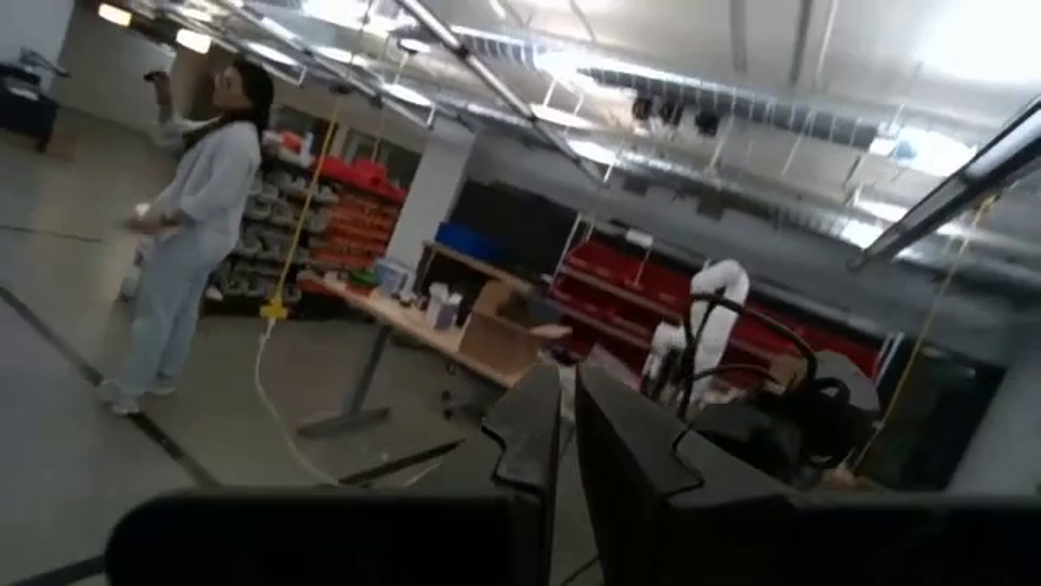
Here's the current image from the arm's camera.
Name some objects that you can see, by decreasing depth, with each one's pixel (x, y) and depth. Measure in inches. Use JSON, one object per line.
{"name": "blue bin", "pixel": [456, 236], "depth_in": 197.4}
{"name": "red shelf", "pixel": [361, 225], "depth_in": 183.1}
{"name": "red shelf", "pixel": [617, 303], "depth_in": 181.9}
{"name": "cardboard box", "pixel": [503, 344], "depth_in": 93.4}

